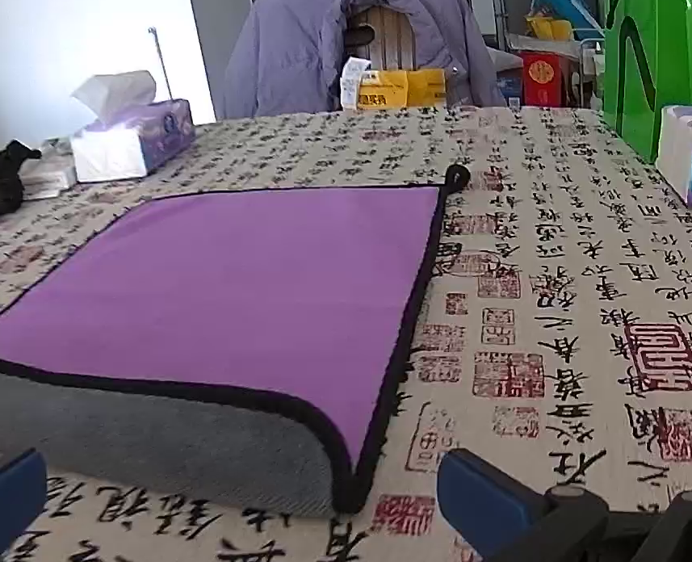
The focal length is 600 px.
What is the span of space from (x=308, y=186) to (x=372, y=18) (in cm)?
73.6

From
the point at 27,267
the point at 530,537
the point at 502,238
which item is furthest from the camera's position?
the point at 27,267

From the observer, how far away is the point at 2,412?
24.9 cm

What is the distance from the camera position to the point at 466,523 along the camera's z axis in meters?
0.111

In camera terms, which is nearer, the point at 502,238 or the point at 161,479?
the point at 161,479

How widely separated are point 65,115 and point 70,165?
9.451ft

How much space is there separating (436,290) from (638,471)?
0.547 feet

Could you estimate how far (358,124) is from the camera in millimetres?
715

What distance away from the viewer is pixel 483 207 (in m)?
0.449

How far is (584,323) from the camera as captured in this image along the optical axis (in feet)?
0.996

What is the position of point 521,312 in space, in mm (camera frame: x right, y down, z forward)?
(97, 16, 320)

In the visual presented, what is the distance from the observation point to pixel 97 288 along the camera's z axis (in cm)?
39.2

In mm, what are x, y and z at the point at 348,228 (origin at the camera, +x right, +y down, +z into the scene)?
(2, -37, 430)

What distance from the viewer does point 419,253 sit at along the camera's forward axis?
1.256 feet

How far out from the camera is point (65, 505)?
22.1 cm

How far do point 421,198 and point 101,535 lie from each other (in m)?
0.341

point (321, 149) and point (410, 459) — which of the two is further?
point (321, 149)

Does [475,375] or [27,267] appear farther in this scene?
[27,267]

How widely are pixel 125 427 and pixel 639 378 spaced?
23.4 centimetres

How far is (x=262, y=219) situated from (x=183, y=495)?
276mm

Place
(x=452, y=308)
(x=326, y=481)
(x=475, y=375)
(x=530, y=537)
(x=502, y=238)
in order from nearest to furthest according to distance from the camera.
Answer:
(x=530, y=537) → (x=326, y=481) → (x=475, y=375) → (x=452, y=308) → (x=502, y=238)

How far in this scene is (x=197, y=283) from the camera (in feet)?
1.256

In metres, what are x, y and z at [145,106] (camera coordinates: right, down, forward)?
(-0.231, -0.209, 0.661)
